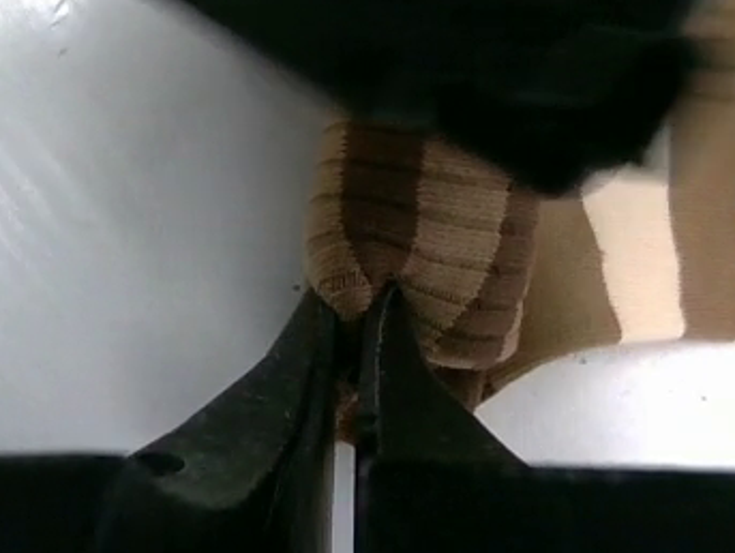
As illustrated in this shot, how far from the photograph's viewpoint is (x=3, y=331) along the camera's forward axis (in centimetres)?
15.0

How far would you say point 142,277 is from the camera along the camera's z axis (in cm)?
15.6

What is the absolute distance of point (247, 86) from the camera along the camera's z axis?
15.9 cm

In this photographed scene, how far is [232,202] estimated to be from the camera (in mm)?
159

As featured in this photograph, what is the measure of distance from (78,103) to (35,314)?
3.8cm

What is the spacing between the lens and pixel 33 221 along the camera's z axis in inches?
5.93

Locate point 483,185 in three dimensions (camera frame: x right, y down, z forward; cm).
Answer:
(1.9, -1.5, 14.1)

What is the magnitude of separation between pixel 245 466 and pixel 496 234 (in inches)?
3.08

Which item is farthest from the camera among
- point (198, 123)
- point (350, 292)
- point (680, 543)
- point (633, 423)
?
point (633, 423)

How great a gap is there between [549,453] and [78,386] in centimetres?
9.4

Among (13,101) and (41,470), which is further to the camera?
(13,101)

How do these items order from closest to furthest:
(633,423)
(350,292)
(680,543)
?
(680,543) → (350,292) → (633,423)

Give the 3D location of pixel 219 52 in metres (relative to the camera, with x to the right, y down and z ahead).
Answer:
(-0.028, -0.042, 0.157)

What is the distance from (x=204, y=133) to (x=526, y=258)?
0.064m

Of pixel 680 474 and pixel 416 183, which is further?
pixel 416 183

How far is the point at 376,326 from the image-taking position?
12.4 centimetres

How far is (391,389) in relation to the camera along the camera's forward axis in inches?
3.87

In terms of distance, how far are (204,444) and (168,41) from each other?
96 millimetres

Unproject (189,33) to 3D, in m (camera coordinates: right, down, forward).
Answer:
(-0.033, -0.046, 0.155)

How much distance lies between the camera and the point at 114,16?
15.2 cm

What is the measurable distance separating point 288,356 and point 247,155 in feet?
0.199

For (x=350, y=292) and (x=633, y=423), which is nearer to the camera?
(x=350, y=292)

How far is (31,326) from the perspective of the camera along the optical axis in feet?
0.497
